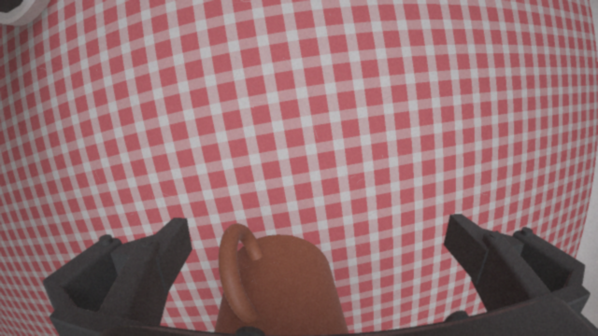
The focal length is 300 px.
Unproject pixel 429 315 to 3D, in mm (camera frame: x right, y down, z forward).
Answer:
(134, 152, 260)

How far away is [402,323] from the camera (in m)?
0.259

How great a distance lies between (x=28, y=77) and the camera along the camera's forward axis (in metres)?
0.171

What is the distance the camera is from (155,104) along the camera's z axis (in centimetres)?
18.9

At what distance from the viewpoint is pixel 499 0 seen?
182 mm

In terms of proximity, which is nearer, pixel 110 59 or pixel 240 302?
pixel 240 302

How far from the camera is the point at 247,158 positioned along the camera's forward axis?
0.670 ft

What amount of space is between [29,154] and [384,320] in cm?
36.9

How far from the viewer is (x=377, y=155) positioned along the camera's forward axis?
0.689ft

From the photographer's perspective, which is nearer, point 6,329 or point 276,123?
point 276,123

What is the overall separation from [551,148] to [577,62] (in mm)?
101

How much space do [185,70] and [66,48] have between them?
4.33 inches

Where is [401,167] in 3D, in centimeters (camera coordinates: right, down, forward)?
(7.7, 0.0, 21.4)

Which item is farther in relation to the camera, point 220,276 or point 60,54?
point 60,54

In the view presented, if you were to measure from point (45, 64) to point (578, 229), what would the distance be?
23.46 inches

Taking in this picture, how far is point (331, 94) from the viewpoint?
0.196 metres

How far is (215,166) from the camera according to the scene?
0.204m

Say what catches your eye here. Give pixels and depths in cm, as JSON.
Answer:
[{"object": "mug", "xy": [277, 286], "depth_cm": 16.0}]
